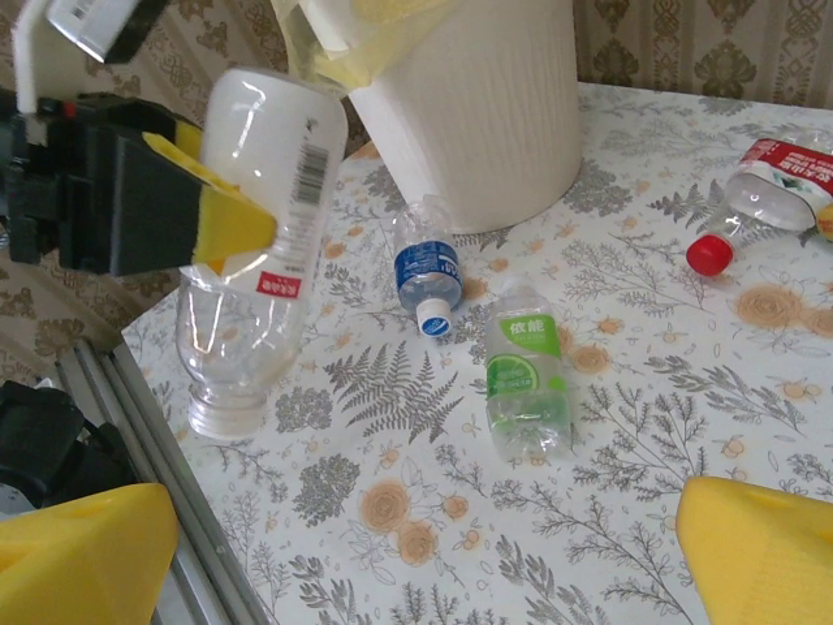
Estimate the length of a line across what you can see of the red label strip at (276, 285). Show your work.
True span ≈ 2.1 cm
Edge pixels: (259, 282), (300, 290)
Span in the image = √((300 − 259)² + (290 − 282)²) = 42 px
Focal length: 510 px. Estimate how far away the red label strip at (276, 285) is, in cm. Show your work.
Distance = focal length × true span ÷ span in the image = 510 × 2.1 ÷ 42 = 25.5 cm
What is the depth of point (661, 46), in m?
0.618
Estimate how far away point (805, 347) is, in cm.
36.5
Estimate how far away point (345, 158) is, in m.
0.885
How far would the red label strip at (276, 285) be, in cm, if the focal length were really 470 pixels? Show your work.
Distance = focal length × true span ÷ span in the image = 470 × 2.1 ÷ 42 = 23.5 cm
